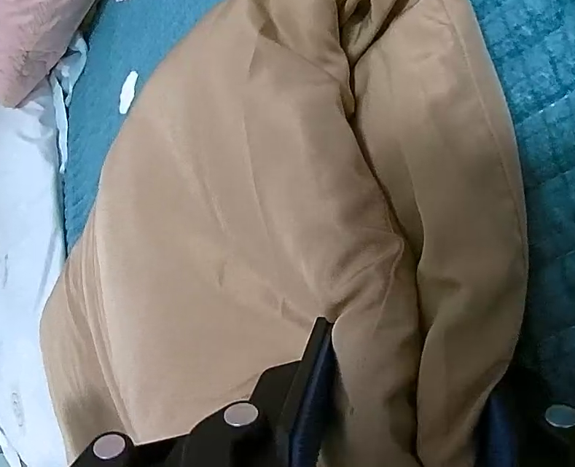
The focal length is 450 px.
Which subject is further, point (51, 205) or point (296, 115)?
point (51, 205)

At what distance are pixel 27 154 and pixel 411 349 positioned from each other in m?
0.66

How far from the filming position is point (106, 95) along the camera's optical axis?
42.6 cm

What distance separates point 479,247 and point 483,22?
2.68 inches

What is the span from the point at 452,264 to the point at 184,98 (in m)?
0.11

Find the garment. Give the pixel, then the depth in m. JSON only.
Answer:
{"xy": [253, 196], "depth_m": 0.126}

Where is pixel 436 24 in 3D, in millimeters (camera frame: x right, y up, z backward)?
(38, 57, -107)

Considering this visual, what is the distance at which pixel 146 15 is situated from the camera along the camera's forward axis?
0.35 meters

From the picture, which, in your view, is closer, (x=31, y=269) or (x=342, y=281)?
(x=342, y=281)

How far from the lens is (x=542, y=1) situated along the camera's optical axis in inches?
3.78

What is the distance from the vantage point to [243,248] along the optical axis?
136 millimetres

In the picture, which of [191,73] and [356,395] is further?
[191,73]

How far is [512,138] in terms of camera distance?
95mm

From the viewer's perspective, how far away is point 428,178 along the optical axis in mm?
102

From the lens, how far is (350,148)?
0.11 meters

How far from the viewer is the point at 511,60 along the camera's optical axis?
0.343ft

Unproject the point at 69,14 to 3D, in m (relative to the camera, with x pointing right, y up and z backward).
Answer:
(-0.287, 0.258, -0.468)

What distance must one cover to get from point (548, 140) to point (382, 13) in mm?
59
